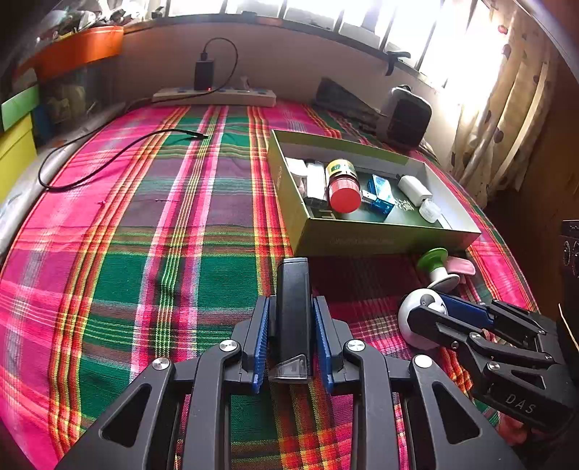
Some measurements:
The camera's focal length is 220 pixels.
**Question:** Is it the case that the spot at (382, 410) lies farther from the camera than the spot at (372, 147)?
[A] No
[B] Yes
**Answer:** [A] No

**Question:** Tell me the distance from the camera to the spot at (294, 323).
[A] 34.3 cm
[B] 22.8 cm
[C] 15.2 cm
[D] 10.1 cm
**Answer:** [D] 10.1 cm

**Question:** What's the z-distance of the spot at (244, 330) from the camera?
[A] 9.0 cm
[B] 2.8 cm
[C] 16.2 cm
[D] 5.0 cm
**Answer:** [A] 9.0 cm

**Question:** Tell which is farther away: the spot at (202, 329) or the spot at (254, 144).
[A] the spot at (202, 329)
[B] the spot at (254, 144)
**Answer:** [B] the spot at (254, 144)

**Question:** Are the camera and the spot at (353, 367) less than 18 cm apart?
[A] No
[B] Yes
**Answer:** [B] Yes

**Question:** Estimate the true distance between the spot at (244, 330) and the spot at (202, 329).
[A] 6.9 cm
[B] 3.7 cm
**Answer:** [B] 3.7 cm

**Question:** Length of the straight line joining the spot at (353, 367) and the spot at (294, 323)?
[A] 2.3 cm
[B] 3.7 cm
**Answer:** [B] 3.7 cm

